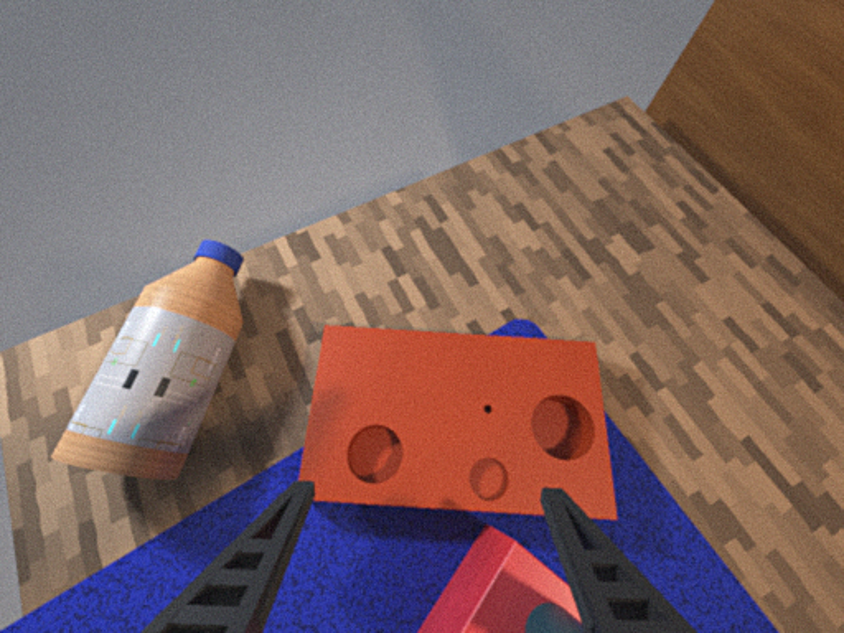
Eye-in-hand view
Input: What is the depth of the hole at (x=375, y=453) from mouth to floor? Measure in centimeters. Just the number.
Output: 1.4
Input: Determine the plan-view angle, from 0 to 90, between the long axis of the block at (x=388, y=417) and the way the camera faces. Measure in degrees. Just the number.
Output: 90
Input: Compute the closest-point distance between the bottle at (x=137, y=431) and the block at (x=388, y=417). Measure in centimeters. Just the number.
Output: 5.8
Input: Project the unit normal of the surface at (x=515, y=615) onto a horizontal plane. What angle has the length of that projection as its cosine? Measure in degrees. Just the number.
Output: 90
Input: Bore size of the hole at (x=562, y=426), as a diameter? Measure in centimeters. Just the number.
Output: 4.1
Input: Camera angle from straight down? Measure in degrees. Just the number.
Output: 23
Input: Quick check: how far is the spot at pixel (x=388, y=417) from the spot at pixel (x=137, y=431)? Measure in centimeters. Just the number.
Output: 13.9
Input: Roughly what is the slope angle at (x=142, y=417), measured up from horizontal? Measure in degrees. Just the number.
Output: 34
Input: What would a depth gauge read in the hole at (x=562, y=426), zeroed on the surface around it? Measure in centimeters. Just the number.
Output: 2.1
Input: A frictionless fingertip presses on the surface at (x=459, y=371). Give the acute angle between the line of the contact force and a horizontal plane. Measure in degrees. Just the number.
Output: 90
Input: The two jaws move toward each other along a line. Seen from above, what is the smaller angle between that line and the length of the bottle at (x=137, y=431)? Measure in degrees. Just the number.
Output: 80
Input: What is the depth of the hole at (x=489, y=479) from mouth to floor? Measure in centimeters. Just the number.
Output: 0.5
